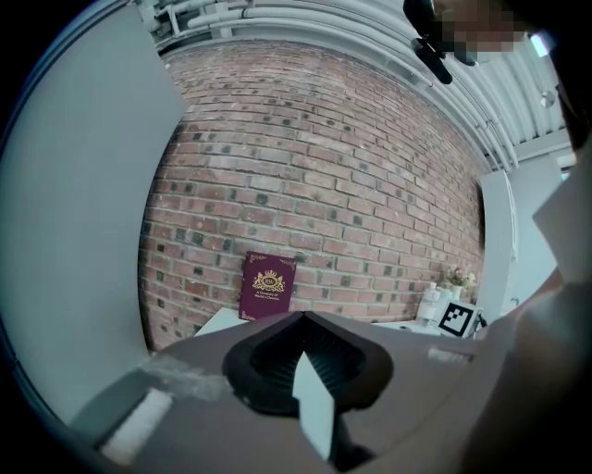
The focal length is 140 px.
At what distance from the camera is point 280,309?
409 millimetres

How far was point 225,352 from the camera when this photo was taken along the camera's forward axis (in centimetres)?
4.7

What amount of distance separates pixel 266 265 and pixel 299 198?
25.0 centimetres

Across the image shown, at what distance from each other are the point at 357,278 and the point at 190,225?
0.644 m

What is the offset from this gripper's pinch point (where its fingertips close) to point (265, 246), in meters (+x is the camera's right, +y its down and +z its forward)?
(-0.122, -0.031, 0.346)

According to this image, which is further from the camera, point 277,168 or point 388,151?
point 388,151

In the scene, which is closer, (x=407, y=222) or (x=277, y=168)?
(x=277, y=168)

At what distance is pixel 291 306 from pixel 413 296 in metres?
0.591

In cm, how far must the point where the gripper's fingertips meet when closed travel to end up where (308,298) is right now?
39.4

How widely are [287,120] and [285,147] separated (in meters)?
0.141

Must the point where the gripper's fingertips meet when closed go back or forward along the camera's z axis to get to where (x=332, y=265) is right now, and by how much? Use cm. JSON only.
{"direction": "forward", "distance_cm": 37.7}

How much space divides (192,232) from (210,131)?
0.416 m

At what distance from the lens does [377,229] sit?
20.21 inches

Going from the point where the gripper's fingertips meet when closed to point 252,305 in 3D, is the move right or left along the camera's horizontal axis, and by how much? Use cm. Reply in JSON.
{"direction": "left", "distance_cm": 15.5}

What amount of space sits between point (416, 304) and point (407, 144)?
0.836 m

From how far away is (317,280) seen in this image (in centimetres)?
47.8

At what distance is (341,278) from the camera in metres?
0.491

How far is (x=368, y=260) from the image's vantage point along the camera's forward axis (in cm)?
50.7

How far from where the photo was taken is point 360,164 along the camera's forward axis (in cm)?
50.7

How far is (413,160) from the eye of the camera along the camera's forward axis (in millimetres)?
554

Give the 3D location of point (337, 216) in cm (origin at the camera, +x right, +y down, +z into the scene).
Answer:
(13.4, -8.6, 49.1)

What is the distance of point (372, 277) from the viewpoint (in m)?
0.508

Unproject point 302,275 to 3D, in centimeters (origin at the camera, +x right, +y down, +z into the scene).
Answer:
(0.7, 12.2, 47.1)

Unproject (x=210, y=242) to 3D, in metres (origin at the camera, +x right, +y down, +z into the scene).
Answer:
(-0.306, 0.007, 0.428)

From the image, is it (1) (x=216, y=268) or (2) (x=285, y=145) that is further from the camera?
(2) (x=285, y=145)
